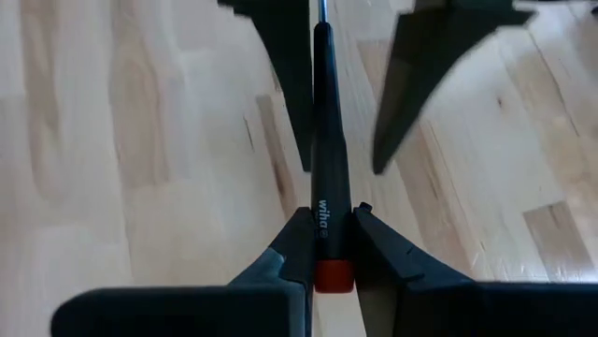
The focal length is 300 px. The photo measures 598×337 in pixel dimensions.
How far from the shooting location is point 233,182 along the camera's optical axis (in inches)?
7.44

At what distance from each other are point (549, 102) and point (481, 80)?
0.067 m

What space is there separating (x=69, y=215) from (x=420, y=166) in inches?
8.77

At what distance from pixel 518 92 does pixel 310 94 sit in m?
0.230

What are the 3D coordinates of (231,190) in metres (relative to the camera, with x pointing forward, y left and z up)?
(0.188, 0.046, -0.013)

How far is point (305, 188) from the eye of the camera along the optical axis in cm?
19.7

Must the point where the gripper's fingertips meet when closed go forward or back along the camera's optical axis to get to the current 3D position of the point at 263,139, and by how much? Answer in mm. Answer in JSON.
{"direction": "forward", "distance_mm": 91}

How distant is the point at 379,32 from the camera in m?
0.243

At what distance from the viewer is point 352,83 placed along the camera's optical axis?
225 mm

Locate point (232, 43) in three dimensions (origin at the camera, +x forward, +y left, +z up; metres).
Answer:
(0.214, 0.052, 0.090)

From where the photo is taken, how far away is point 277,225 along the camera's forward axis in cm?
18.7

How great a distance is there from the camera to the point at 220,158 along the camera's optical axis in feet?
0.628

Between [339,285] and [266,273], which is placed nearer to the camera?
[266,273]

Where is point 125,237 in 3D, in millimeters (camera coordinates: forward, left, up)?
(169, 101, -38)

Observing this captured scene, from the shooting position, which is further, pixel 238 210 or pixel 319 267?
pixel 238 210

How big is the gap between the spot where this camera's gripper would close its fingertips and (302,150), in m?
0.038

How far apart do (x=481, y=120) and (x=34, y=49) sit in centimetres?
31.6

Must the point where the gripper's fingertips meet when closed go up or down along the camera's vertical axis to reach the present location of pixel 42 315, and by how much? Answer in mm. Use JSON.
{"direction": "down", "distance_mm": 56}

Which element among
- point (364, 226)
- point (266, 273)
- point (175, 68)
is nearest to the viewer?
point (266, 273)

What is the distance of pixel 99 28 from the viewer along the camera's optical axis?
0.198m

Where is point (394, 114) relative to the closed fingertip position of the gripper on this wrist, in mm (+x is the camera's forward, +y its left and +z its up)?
(14, -26, 41)

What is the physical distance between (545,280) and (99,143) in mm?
312

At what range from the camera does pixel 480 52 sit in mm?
259

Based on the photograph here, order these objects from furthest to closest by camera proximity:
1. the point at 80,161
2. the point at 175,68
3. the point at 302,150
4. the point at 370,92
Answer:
the point at 370,92, the point at 175,68, the point at 80,161, the point at 302,150

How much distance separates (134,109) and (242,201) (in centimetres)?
9.0

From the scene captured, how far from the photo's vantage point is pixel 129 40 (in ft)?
0.655

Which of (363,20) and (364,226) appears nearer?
(364,226)
